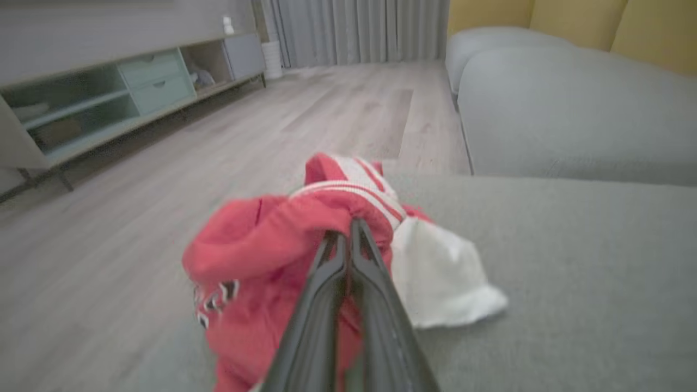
Which is the closer of the two, the low cabinet at (103, 93) or the spot at (215, 31)? -> The low cabinet at (103, 93).
I'm trying to tell which is farther from the camera, the spot at (151, 76) or the spot at (434, 66). -> The spot at (434, 66).
Find which of the spot at (90, 18) and the spot at (200, 248) lies farther from the camera. -> The spot at (90, 18).
For this image, is the camera closer to the spot at (426, 48) or not, when compared with the spot at (419, 298)? True or false? -> False.
If you measured straight from the low cabinet at (103, 93) to the spot at (426, 48) with a ruler, what would you get, in meters? -> 3.07 m.
